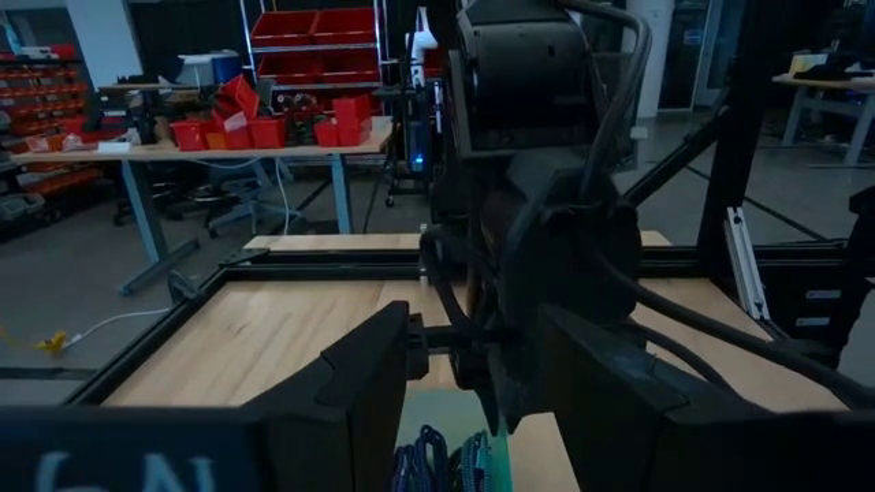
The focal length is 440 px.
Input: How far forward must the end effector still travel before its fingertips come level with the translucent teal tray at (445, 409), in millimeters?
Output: Approximately 194 mm.
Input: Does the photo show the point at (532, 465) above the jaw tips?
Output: No.
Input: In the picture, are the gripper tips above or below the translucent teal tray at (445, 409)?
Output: Above.
